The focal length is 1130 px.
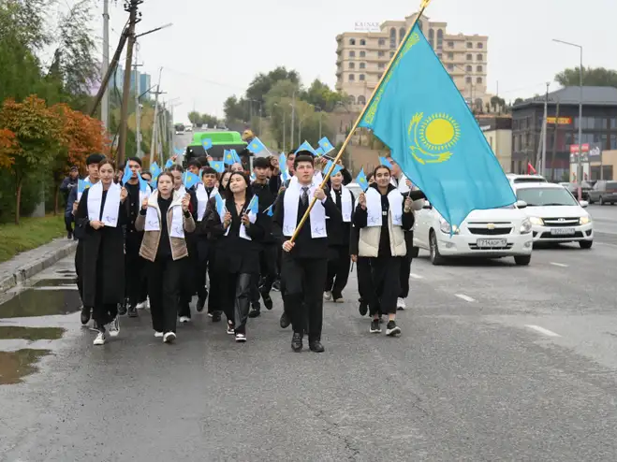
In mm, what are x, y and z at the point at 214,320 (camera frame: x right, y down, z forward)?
(-1087, 1038, 13069)

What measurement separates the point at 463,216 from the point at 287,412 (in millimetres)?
3859

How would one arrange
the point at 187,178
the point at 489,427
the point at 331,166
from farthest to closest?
the point at 187,178, the point at 331,166, the point at 489,427

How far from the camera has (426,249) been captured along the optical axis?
22612 millimetres

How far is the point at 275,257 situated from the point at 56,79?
112 feet

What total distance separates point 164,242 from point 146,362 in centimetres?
183

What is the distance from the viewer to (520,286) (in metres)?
17.2

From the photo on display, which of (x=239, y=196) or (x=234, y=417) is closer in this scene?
(x=234, y=417)

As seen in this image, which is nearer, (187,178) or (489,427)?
(489,427)

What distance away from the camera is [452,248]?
21.5m

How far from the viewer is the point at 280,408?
778 centimetres

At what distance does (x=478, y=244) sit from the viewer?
2138 cm

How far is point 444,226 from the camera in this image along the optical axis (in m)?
21.4

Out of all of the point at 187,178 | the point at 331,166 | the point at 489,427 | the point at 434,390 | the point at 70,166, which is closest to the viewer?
the point at 489,427

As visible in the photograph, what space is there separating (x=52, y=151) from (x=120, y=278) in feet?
68.6

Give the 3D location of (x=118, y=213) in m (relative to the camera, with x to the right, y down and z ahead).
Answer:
(-1.91, -0.17, 11.29)

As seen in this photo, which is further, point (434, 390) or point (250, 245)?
point (250, 245)

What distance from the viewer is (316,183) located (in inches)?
491

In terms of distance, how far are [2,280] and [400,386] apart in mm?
10023

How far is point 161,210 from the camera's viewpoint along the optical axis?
11.6m

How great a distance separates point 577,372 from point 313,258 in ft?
9.00

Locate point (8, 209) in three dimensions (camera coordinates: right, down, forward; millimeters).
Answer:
(-8883, -625, 33364)

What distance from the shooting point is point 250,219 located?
1152cm
